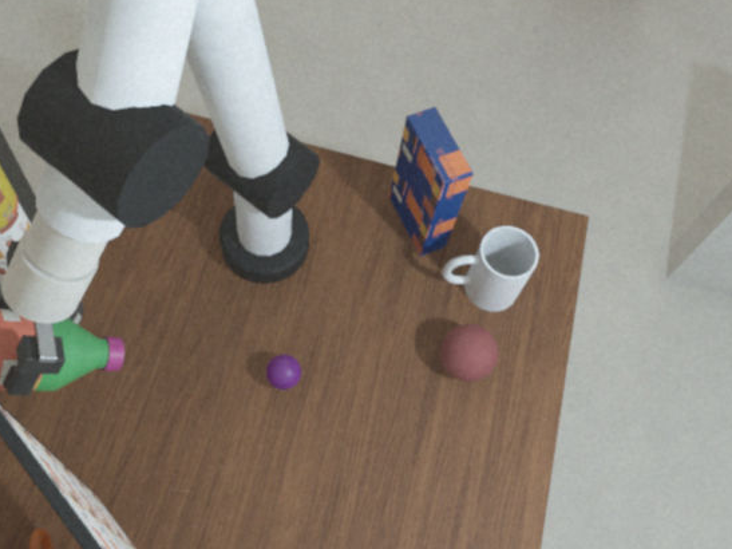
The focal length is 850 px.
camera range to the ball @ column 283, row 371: 0.947 metres
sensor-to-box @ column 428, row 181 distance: 0.945 metres
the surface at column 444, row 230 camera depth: 1.026 metres
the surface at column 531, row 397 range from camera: 1.001 metres
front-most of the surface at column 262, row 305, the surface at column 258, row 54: The surface at column 258, row 54
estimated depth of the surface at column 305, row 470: 0.942 metres
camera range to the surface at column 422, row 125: 0.934 metres
